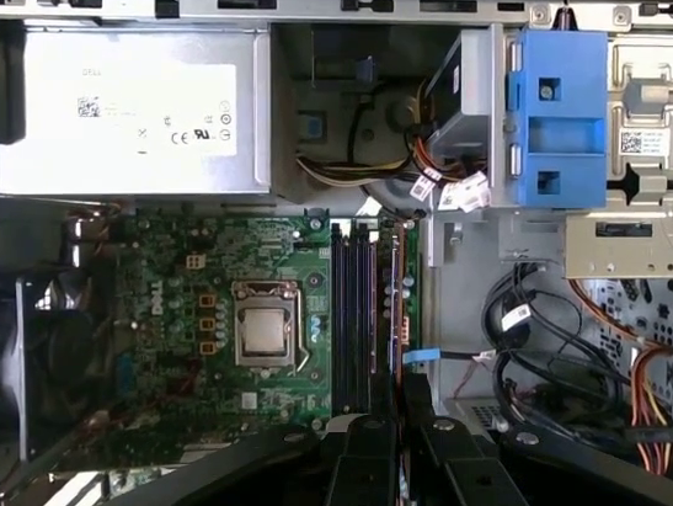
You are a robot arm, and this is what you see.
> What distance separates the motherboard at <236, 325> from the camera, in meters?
0.377 meters.
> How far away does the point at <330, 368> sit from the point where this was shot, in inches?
15.1 inches.
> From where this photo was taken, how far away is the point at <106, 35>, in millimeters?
229 millimeters.
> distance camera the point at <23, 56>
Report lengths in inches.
9.1 inches.
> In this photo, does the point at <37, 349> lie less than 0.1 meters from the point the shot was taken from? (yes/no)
No.
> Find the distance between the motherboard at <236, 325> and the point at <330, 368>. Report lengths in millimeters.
80 millimeters.
